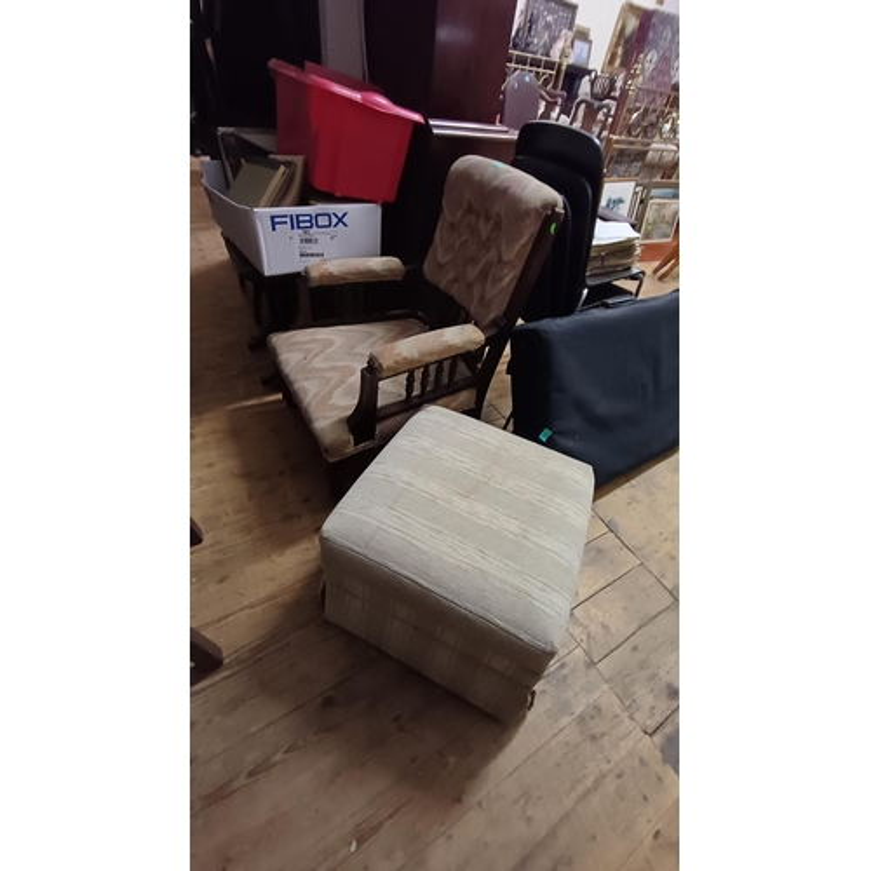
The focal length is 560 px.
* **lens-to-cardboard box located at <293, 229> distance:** 1.63 m
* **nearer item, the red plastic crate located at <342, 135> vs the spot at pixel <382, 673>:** the spot at pixel <382, 673>
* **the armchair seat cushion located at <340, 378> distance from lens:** 1.40 m
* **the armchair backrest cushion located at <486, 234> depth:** 1.42 m
